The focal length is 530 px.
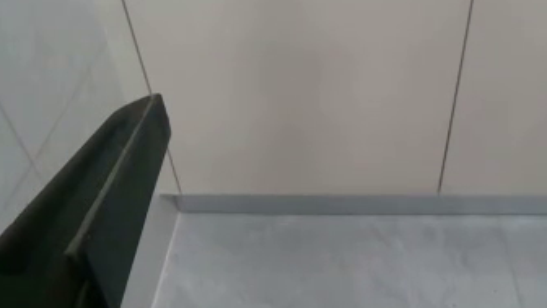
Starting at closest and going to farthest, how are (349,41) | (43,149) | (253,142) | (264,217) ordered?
(43,149) < (349,41) < (253,142) < (264,217)

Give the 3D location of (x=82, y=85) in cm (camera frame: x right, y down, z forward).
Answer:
(-21.0, -7.6, 59.9)

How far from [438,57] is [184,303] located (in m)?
0.521

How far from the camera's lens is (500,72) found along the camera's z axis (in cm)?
63.0

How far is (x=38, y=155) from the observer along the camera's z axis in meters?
0.519

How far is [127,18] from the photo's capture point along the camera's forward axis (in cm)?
62.6

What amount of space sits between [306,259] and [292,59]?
1.163 ft

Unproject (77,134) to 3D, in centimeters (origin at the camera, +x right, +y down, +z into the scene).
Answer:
(-21.3, -2.2, 59.5)

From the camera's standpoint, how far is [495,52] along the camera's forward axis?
610 mm

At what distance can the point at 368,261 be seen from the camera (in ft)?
2.745

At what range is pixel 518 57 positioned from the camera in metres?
0.613

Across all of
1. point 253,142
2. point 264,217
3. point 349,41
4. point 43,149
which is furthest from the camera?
point 264,217

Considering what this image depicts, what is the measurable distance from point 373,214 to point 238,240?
23.1 cm

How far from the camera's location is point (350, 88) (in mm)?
665

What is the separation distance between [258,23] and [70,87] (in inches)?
8.46

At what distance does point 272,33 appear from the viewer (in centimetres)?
62.0

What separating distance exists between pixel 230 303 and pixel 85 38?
1.445 feet

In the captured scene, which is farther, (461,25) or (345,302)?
(345,302)

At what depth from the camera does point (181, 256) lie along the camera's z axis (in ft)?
2.873

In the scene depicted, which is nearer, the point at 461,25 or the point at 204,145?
the point at 461,25

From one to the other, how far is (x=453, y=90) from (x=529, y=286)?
0.359m

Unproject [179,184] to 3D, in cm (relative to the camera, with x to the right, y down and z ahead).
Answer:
(-13.9, 4.6, 80.9)
